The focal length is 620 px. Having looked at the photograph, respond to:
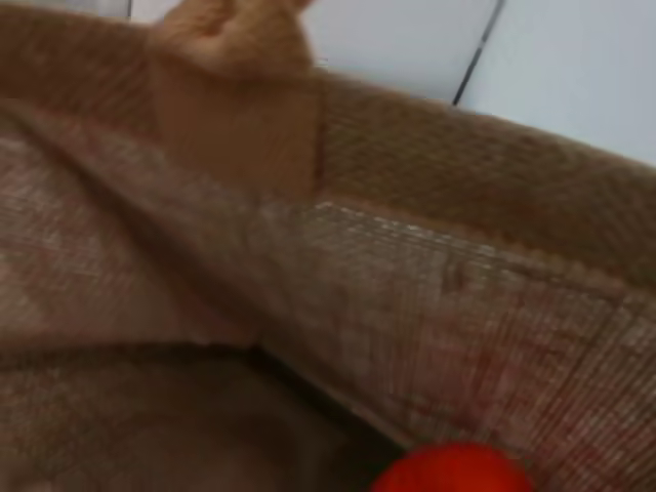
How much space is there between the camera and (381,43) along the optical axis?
26.20 inches

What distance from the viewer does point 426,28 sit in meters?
0.660

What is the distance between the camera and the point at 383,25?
0.650 m

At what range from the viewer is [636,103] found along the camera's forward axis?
473 millimetres

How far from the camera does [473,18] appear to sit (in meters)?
0.660

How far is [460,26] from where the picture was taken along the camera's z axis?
664 millimetres
